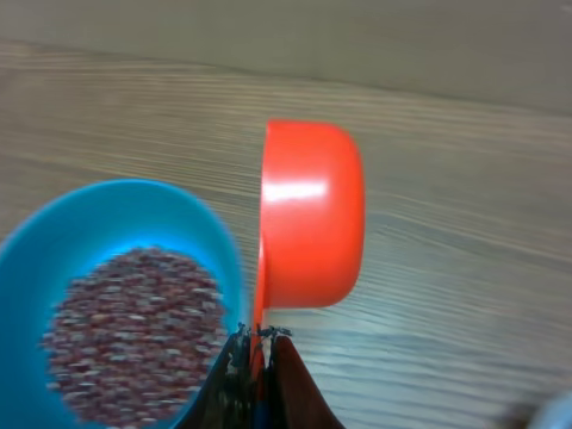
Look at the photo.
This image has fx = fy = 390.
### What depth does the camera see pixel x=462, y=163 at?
approximately 14.7 inches

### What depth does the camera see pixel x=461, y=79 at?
approximately 15.2 inches

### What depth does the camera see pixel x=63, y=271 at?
approximately 10.9 inches

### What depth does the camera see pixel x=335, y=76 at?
approximately 16.5 inches

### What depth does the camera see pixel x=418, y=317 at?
approximately 12.3 inches

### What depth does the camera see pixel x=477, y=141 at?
approximately 15.1 inches

